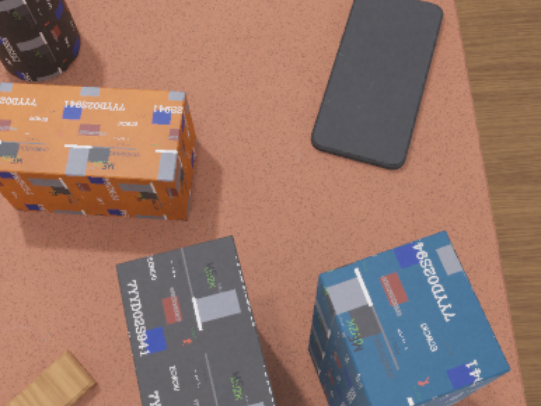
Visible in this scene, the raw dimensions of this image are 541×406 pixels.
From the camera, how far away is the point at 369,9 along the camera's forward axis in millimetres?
628

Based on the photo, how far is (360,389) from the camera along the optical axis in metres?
0.35

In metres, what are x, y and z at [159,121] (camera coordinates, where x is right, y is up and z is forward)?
(-0.074, 0.055, 0.517)

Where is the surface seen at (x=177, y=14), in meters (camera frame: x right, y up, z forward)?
(-0.077, 0.157, 0.639)

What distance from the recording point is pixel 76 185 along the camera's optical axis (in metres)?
0.52

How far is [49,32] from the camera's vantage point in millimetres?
569

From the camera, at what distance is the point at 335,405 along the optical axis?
0.48m

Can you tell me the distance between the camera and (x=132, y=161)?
0.51 metres

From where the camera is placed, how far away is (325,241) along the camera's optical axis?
567mm

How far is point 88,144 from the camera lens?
0.51 m

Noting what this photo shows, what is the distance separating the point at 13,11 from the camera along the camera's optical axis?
52.8 centimetres
